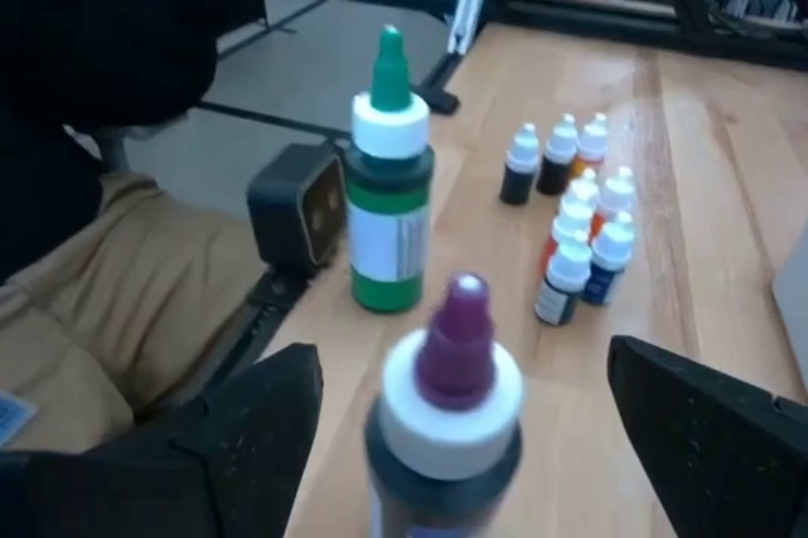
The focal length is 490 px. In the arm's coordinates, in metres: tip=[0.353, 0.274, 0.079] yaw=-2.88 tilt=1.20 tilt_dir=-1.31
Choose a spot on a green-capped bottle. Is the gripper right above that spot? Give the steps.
Green-capped bottle: pixel (391, 157)
Where the gripper would land: (449, 513)
Error right in the image ≈ -0.022 m
Error up in the image ≈ 0.090 m
Image right, in the arm's axes = (cos(yaw), sin(yaw)) = (cos(-2.88), sin(-2.88)) = (-0.966, -0.259)
Image up, in the arm's axes = (-sin(yaw), cos(yaw)) = (0.259, -0.966)
Move = error right × image right + error up × image up = -0.022 × (-0.966, -0.259) + 0.090 × (0.259, -0.966) = (0.045, -0.081) m
Target = tip + move = (0.353, 0.274) + (0.045, -0.081) = (0.398, 0.193) m
Length of the move = √(0.045² + (-0.081)²) = 0.093 m
Lined up (within 0.02 m)? 0.093 ≥ 0.02, so no
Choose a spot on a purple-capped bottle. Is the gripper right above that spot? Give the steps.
Purple-capped bottle: pixel (443, 434)
Where the gripper would land: (449, 513)
Error right in the image ≈ -0.006 m
Error up in the image ≈ -0.023 m, after correcting for the viewing angle (in raw pixels, the point is above the landing spot)
Image right, in the arm's axes = (cos(yaw), sin(yaw)) = (cos(-2.88), sin(-2.88)) = (-0.966, -0.259)
Image up, in the arm's axes = (-sin(yaw), cos(yaw)) = (0.259, -0.966)
Move = error right × image right + error up × image up = -0.006 × (-0.966, -0.259) + (-0.023) × (0.259, -0.966) = (0.000, 0.024) m
Target = tip + move = (0.353, 0.274) + (0.000, 0.024) = (0.353, 0.298) m
Length of the move = √(0.000² + 0.024²) = 0.024 m
Lined up (within 0.02 m)? 0.024 ≥ 0.02, so no
